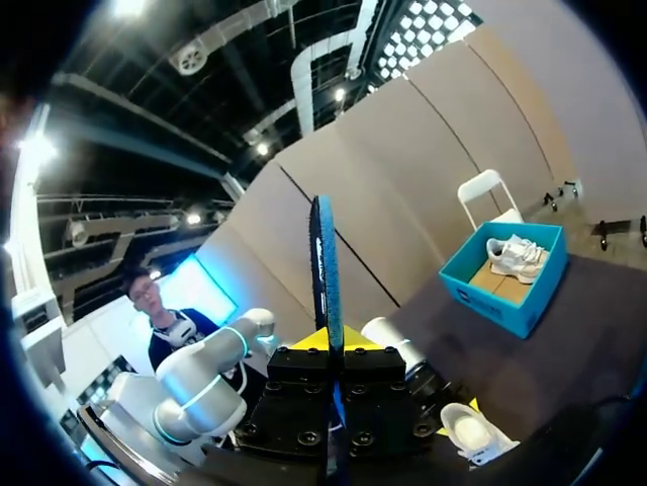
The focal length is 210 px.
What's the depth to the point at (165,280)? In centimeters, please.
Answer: around 141.9 cm
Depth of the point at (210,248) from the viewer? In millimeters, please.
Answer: around 1810 mm
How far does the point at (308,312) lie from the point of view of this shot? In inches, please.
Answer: around 81.9 in
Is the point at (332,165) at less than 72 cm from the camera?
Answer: no
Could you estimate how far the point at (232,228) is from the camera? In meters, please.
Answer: around 1.865 m
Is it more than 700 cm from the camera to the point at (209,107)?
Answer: no
